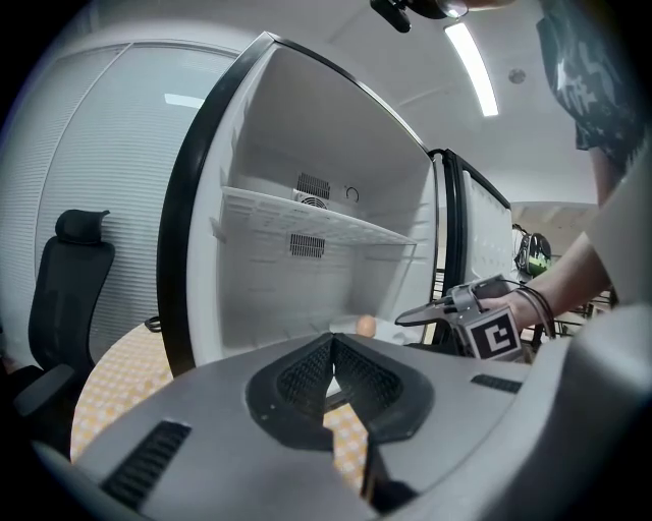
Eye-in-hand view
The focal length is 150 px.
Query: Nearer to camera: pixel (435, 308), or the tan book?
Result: Not in frame
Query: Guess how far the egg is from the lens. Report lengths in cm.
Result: 27
